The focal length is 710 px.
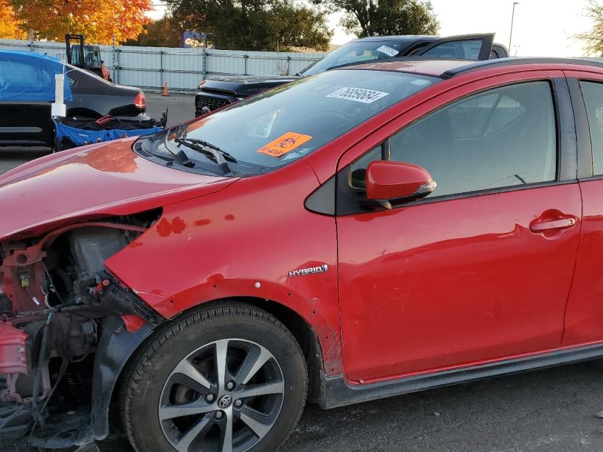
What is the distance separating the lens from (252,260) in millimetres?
2848

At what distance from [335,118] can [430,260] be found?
0.82 meters

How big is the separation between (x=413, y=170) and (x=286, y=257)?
0.64 metres

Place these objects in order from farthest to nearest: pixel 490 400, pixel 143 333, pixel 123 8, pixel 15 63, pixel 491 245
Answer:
pixel 123 8
pixel 15 63
pixel 490 400
pixel 491 245
pixel 143 333

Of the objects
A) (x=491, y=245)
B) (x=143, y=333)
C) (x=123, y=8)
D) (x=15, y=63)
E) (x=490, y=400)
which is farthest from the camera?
(x=123, y=8)

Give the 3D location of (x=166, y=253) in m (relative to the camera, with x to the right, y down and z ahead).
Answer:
(-0.51, 0.11, 2.77)

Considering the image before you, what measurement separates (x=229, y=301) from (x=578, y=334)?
194 centimetres

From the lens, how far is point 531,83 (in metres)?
3.51

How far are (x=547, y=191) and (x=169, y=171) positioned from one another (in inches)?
70.7

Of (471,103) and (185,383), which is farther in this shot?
(471,103)

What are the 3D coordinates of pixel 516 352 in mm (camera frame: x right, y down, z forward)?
(1090, 640, 3527)

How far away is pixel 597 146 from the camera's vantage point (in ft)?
11.7

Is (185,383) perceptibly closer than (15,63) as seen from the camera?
Yes

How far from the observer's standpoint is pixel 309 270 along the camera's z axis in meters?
2.95

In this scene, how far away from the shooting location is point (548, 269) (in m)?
3.41

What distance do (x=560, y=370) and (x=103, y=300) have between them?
2.87 m

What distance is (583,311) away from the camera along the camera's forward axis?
361cm

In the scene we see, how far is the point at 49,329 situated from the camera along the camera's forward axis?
9.18ft

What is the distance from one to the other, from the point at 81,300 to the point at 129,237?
31cm

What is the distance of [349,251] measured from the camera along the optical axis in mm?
3005

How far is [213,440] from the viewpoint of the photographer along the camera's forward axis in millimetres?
3010

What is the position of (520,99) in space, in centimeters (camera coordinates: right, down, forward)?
(109, -63, 350)
